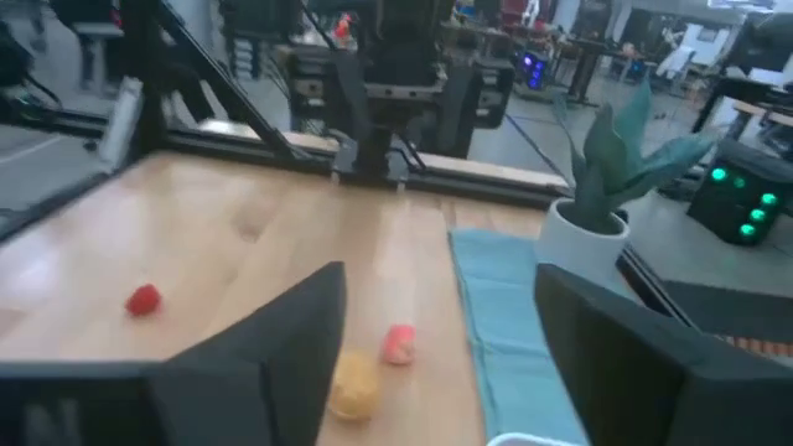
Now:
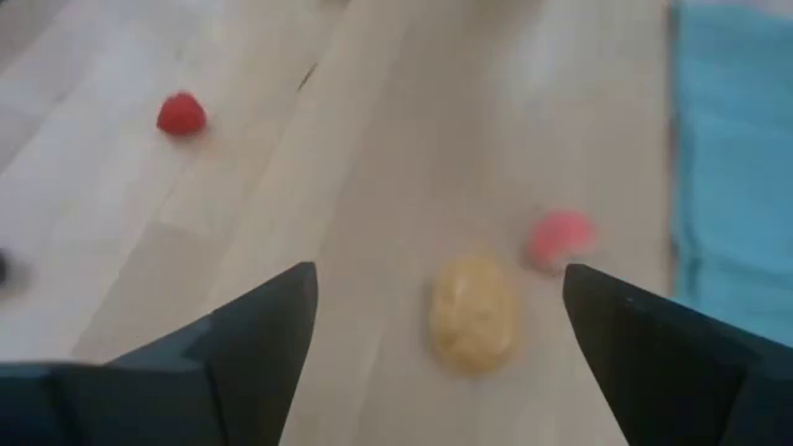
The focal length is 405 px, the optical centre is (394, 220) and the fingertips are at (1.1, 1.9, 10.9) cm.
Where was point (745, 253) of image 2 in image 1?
[508, 342]
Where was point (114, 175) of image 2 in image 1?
[86, 340]
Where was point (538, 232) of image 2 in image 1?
[388, 337]
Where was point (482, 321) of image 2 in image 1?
[362, 390]
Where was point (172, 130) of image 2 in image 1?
[136, 310]
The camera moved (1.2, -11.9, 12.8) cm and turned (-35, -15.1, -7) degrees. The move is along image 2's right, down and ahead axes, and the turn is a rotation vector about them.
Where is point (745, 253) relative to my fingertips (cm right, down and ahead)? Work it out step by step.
Match in image 1: (508, 342)
Lens distortion: small
With the camera's turn undone = (508, 342) rotated by (35, 15.1, 7) degrees = (636, 107)
Parallax in y = 107 − 253 = -146 px
Pixels from centre = 107 − 220 = -113 px
Depth = (focal length × move down − pixels from centre × move ahead) ÷ parallax = (405 × (-11.9) − (-113) × 12.8) ÷ (-146) = (-4819.5 − (-1446.4)) ÷ (-146) = -3373.1 ÷ (-146) = 23.1 cm
Right of the camera ≈ 20.3 cm
Down from the camera ≈ 1.9 cm
Offset = (right, down, depth) − fingertips = (20.3, 1.9, 23.1) − (1.1, 1.9, 10.9) = (19.2, 0.0, 12.2) cm
Between the fingers? no
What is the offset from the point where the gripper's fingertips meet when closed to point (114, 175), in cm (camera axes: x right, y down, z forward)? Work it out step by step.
Match in image 1: (86, 340)
Lens distortion: small
With the camera's turn undone = (86, 340) rotated by (35, 15.1, 7) degrees = (227, 56)
Parallax in y = 56 − 175 = -119 px
Pixels from centre = 56 − 220 = -164 px
Depth = (focal length × move down − pixels from centre × move ahead) ÷ parallax = (405 × (-11.9) − (-164) × 12.8) ÷ (-119) = (-4819.5 − (-2099.2)) ÷ (-119) = -2720.3 ÷ (-119) = 22.9 cm
Right of the camera ≈ -16.0 cm
Down from the camera ≈ -2.6 cm
Offset = (right, down, depth) − fingertips = (-16.0, -2.6, 22.9) − (1.1, 1.9, 10.9) = (-17.1, -4.5, 12.0) cm
Between the fingers? no
